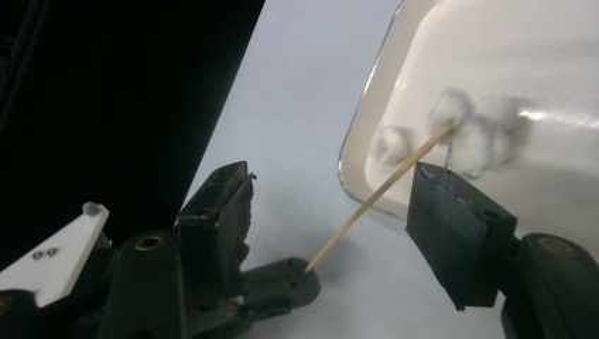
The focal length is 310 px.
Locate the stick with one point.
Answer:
[375,197]

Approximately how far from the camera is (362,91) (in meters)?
0.235

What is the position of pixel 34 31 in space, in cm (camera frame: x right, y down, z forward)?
(-69.8, -36.3, 80.7)

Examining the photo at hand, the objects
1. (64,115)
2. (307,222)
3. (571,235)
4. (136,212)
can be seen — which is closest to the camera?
(571,235)

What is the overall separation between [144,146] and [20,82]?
13.40 inches

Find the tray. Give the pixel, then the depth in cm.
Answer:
(366, 106), 20.2 cm

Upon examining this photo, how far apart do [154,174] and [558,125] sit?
1.061 meters

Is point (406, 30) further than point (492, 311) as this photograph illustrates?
Yes

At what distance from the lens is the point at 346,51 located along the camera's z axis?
267 millimetres

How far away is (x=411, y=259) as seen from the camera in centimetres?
16.2

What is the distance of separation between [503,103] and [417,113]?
4.8cm

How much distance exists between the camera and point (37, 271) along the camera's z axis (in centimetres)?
13.7

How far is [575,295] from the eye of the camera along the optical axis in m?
0.050

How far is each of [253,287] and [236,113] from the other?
0.304 meters

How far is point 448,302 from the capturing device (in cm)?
14.1

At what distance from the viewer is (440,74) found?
18.1 cm

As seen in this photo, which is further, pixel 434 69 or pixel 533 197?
pixel 434 69

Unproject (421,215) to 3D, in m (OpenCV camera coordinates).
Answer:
(0.036, 0.014, 0.090)

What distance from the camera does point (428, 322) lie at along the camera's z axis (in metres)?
0.145
